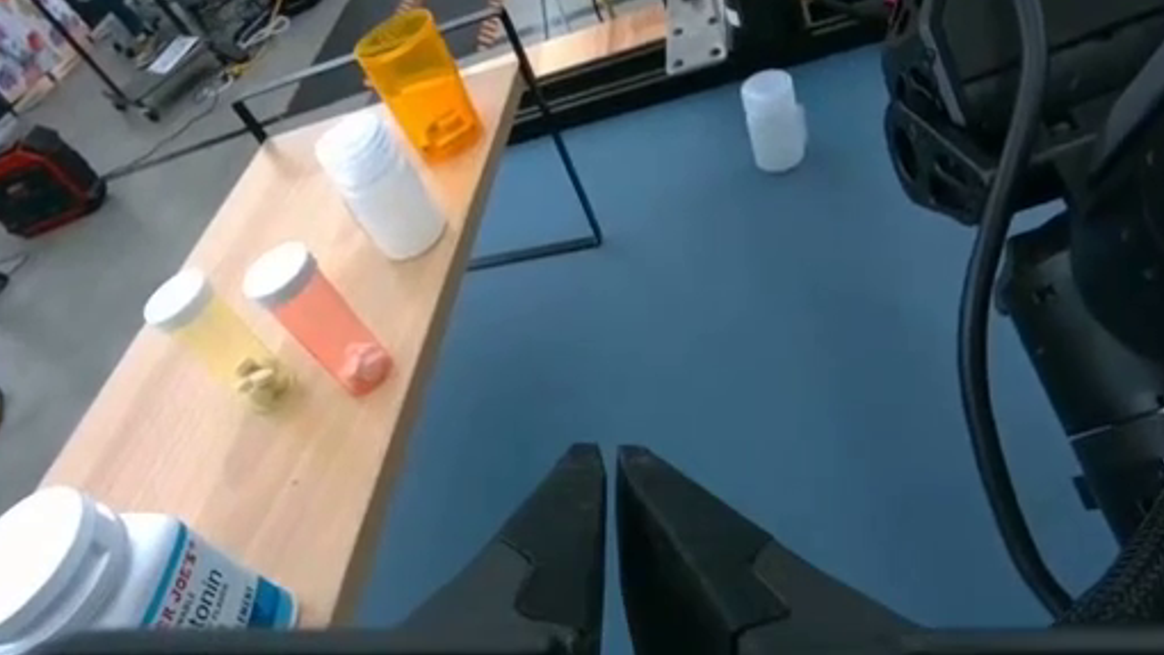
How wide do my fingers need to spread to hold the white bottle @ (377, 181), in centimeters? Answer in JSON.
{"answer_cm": 3.5}

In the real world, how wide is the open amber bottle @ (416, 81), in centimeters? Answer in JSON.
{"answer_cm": 4.1}

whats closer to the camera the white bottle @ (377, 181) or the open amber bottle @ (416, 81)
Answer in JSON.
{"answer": "white bottle"}

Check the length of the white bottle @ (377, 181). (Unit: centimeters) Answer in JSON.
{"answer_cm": 6.7}

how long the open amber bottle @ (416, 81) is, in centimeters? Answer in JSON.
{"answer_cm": 7.4}

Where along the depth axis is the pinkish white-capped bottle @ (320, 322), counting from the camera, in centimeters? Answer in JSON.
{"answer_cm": 27.2}

